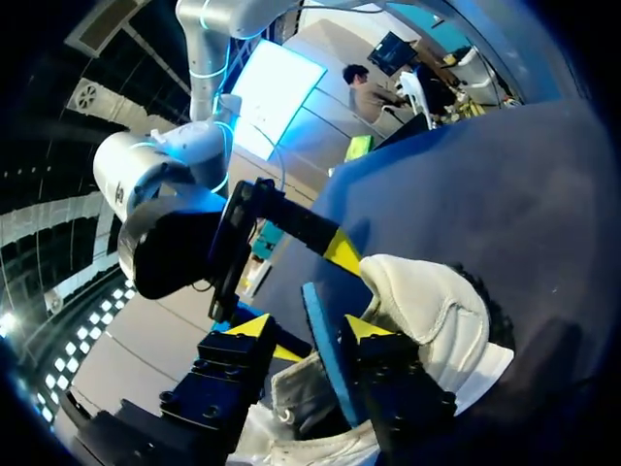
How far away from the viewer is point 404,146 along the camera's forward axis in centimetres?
39.4

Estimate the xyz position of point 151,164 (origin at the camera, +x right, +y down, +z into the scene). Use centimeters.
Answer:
(-15.0, -7.0, 14.5)

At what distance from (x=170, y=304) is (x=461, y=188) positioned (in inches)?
108.20

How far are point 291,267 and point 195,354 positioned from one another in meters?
2.016

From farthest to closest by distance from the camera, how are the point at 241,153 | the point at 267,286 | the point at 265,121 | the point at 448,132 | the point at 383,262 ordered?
1. the point at 241,153
2. the point at 265,121
3. the point at 267,286
4. the point at 448,132
5. the point at 383,262

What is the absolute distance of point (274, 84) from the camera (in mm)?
1374

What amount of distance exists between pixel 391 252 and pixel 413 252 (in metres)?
0.043

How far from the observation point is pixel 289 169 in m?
2.104

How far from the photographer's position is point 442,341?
0.206 feet

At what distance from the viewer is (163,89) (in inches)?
108.57

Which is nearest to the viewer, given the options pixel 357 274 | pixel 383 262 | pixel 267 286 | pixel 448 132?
pixel 383 262

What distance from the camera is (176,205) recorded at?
111mm

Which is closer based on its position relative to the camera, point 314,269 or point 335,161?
point 314,269

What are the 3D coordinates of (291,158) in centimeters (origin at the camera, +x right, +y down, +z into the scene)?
(-18.0, -82.9, 203.9)

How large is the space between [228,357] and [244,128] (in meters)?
2.015

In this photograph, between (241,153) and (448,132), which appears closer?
(448,132)

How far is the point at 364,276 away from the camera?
0.093 m

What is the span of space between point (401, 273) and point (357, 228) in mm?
336

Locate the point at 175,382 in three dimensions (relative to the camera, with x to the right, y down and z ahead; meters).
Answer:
(-1.297, 1.408, 1.292)

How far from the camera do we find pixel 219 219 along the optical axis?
0.146 m

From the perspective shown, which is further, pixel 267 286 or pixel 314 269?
pixel 267 286

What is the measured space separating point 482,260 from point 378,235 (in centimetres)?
19.3

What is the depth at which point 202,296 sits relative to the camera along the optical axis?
2.308m
